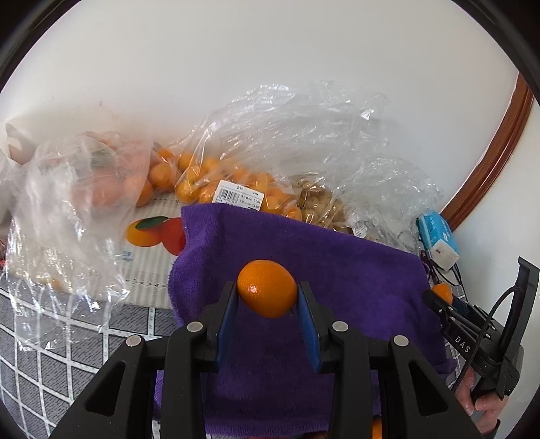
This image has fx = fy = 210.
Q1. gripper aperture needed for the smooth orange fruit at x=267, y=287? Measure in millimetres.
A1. 35 mm

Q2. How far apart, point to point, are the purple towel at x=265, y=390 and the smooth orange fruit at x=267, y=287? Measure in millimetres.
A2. 108 mm

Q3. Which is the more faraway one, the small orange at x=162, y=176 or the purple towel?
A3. the small orange

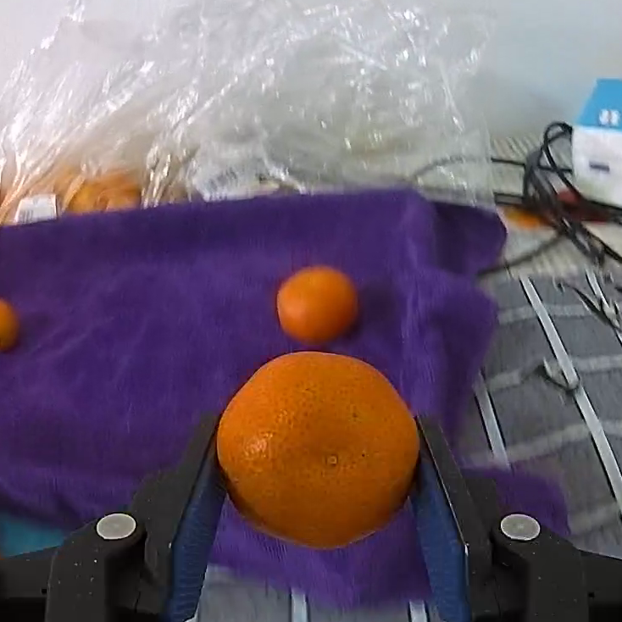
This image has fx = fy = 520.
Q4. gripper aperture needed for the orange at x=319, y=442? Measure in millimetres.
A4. 40 mm

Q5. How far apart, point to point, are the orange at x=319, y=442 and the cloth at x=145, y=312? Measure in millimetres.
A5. 235 mm

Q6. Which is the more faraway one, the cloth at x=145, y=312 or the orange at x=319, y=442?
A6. the cloth

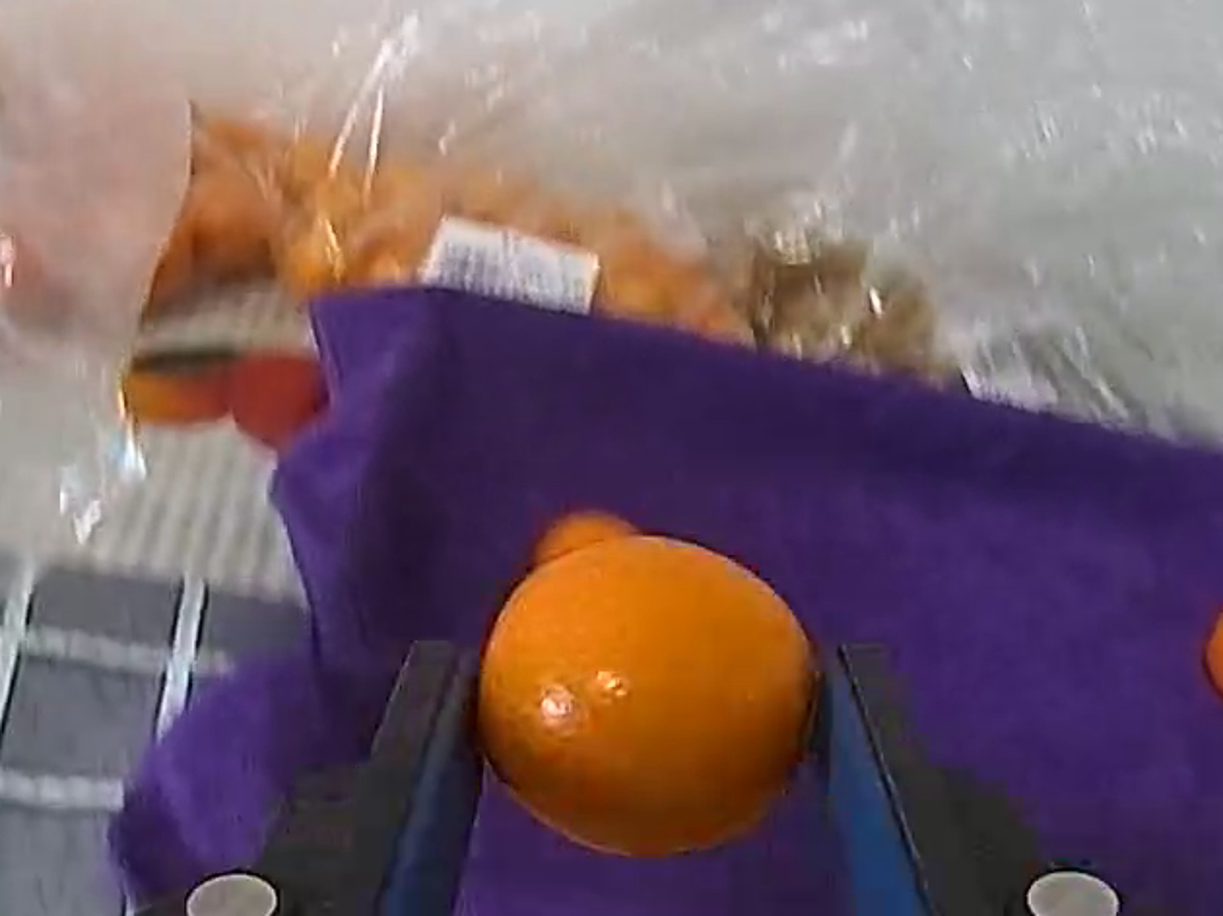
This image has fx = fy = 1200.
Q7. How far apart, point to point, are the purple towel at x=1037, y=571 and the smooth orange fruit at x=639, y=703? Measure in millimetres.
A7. 288 mm

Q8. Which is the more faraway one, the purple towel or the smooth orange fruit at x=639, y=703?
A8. the purple towel

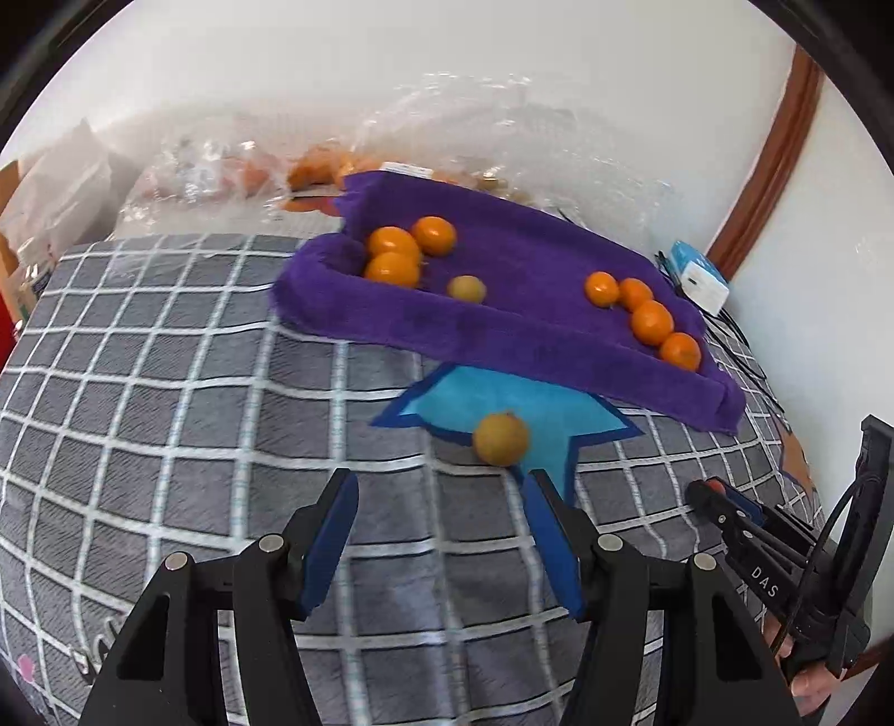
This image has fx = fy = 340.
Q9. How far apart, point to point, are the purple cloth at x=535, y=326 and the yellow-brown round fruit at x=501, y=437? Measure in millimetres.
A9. 70 mm

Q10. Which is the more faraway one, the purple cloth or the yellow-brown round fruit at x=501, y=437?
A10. the purple cloth

